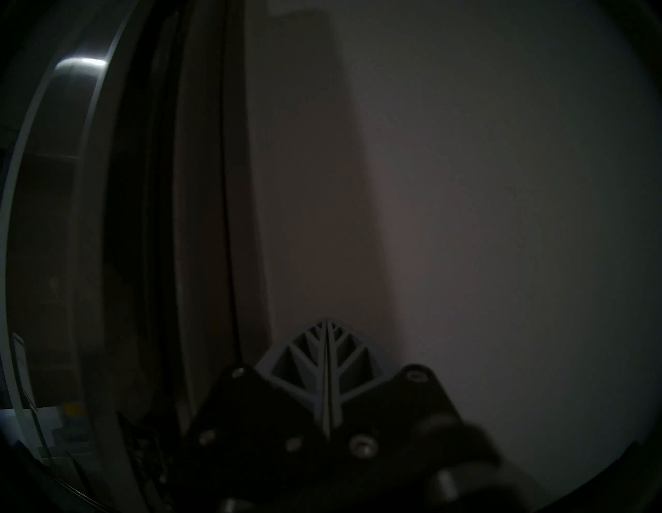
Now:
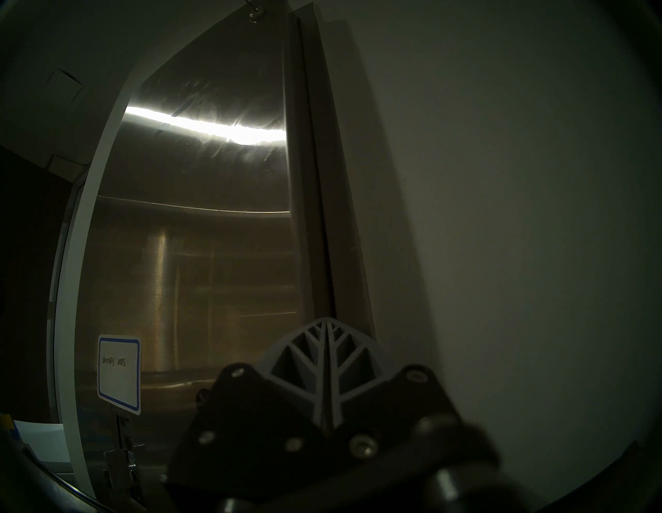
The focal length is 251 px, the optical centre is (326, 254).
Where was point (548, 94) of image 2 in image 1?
[465, 99]
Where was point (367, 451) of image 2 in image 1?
on the gripper
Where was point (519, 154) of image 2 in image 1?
[417, 165]
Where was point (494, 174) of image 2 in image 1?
[389, 184]
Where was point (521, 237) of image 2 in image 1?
[405, 250]
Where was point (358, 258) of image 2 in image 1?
[256, 260]
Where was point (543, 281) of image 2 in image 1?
[421, 292]
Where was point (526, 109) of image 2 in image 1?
[435, 116]
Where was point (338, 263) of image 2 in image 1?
[237, 264]
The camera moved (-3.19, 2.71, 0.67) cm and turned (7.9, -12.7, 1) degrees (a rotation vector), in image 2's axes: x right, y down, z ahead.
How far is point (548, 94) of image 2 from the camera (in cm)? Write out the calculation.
In image 1: (465, 99)
Lens distortion: too large to triangulate
Estimated depth ≈ 14.9 cm
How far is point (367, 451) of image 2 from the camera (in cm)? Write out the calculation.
In image 1: it moves with the camera, so can't triangulate
Estimated depth ≈ 5.0 cm
